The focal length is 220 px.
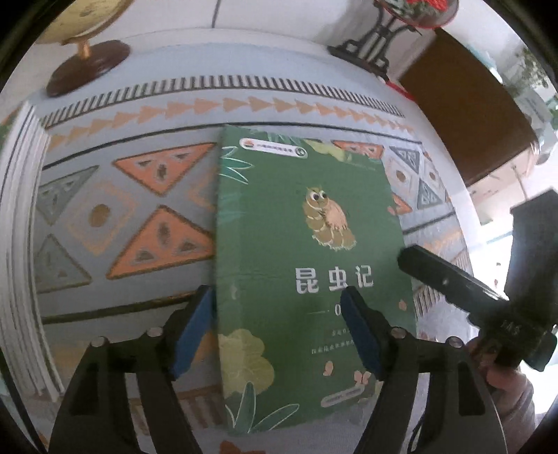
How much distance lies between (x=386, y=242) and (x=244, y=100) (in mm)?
192

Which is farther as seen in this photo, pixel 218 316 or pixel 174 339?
pixel 218 316

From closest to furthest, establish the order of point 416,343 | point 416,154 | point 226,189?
point 416,343 < point 226,189 < point 416,154

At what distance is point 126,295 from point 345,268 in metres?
0.151

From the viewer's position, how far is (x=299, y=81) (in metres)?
0.226

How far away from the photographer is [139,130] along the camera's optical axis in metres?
0.138

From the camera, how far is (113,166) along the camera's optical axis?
0.123 m

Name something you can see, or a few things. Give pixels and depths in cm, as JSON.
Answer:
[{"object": "green book", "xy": [307, 251], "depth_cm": 14.7}, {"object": "patterned cloth", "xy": [133, 217], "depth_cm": 11.9}]

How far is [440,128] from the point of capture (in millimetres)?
359

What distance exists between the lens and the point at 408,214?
0.206 metres

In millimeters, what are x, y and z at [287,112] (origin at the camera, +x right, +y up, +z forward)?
(10, 122, 195)

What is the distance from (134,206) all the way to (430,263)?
8.15 inches

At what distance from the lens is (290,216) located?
0.497 feet

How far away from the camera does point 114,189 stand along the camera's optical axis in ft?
0.392

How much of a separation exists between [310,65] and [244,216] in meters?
0.287

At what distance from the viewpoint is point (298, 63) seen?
248 millimetres

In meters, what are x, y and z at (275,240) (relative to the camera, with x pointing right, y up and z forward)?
(-0.001, -0.005, 0.143)

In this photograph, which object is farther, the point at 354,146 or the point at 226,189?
the point at 354,146
